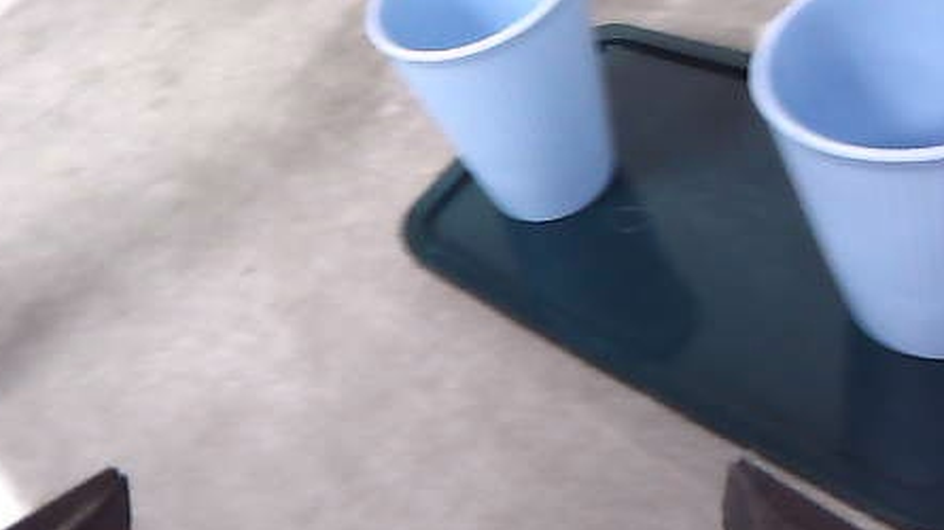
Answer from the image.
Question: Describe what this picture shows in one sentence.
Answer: Two light blue cups stand on a dark tray resting on a pale, blurry surface, with the dark tips of a gripper at the bottom edge.

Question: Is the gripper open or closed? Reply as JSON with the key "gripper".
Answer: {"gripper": "open"}

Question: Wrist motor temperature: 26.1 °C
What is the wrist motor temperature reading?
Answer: 26.1 °C

Question: how far do I still have to push forward to be even with the tray located at column 665, row 321
Answer in a sentence.
Answer: Moving straight along its axis, the tool tip reaches the level of the tray located at column 665, row 321 after 222mm.

